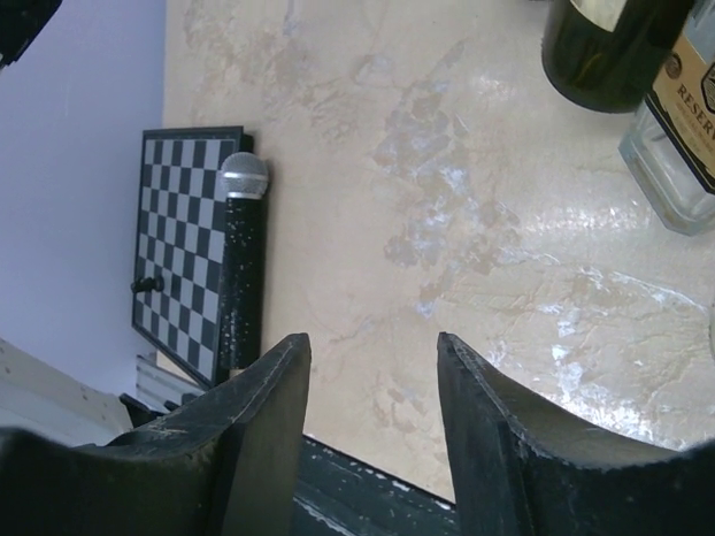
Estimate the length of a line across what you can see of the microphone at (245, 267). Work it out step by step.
Actual span ≈ 4.5 cm
Edges: (221, 267), (264, 268)
Span in pixels = √((264 − 221)² + (268 − 267)²) = 43 px
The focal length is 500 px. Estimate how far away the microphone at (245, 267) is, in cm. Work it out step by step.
Distance from the camera = focal length × actual span / span in pixels = 500 × 4.5 / 43 = 52.3 cm
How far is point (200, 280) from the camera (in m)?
0.623
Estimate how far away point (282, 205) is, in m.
0.530
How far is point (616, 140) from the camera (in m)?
0.284
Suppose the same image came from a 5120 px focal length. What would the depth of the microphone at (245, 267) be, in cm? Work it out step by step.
Distance from the camera = focal length × actual span / span in pixels = 5120 × 4.5 / 43 = 535.8 cm
